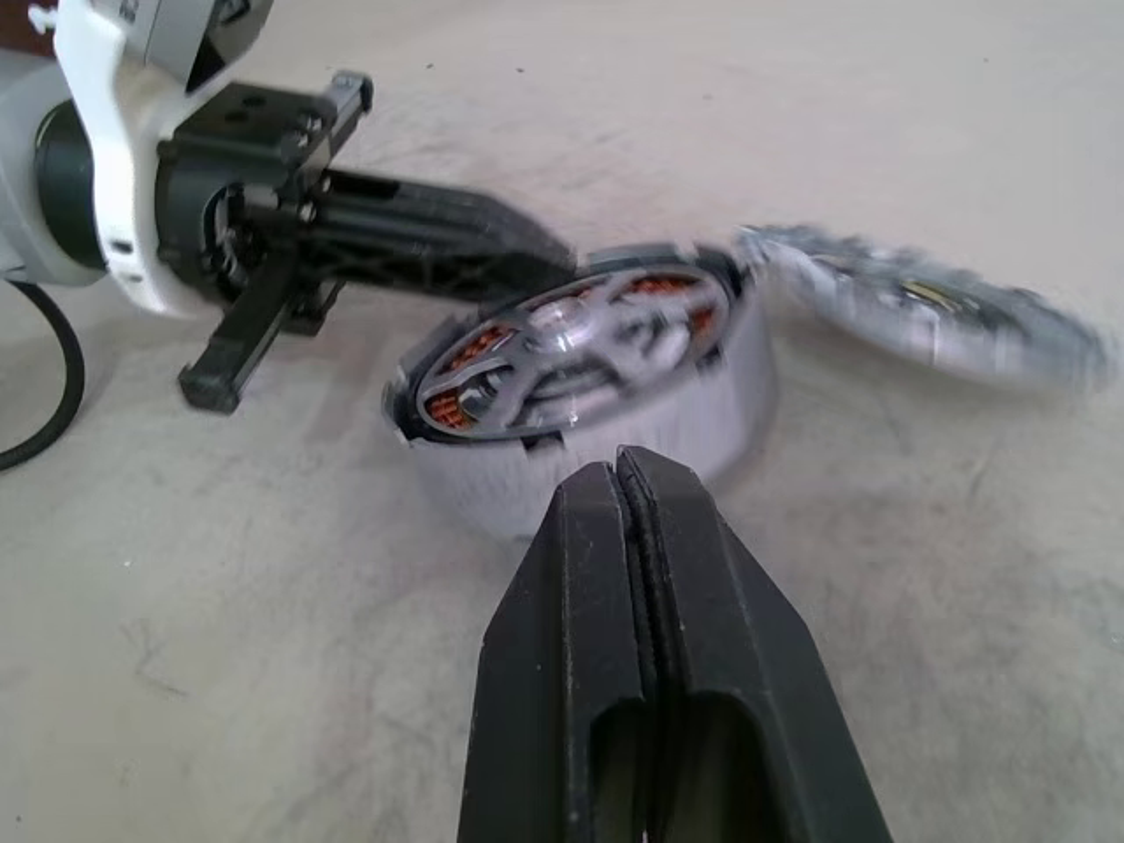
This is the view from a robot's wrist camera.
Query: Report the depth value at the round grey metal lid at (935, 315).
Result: The depth is 16.4 centimetres.
